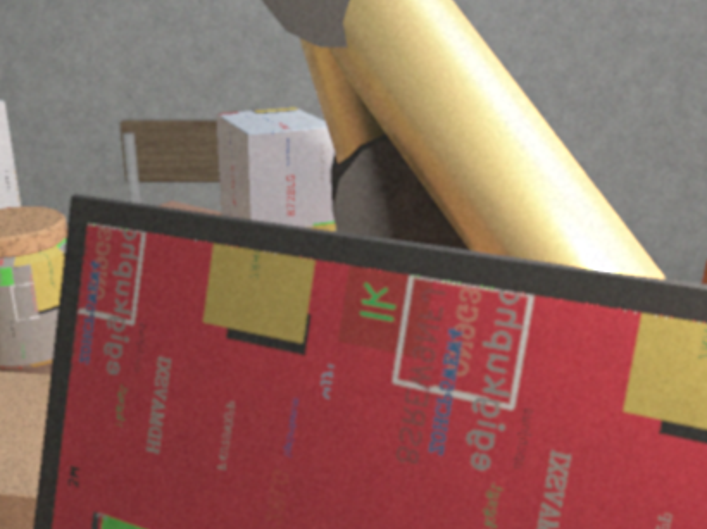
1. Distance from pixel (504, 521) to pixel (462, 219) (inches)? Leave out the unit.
6
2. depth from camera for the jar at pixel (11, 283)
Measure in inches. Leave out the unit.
21
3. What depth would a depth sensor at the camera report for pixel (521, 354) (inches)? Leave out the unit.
8
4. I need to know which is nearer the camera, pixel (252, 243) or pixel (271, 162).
pixel (252, 243)
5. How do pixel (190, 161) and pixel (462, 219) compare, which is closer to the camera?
pixel (462, 219)
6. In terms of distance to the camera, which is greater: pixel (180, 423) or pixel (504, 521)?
pixel (180, 423)
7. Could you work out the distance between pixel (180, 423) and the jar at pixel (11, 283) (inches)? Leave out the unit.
14
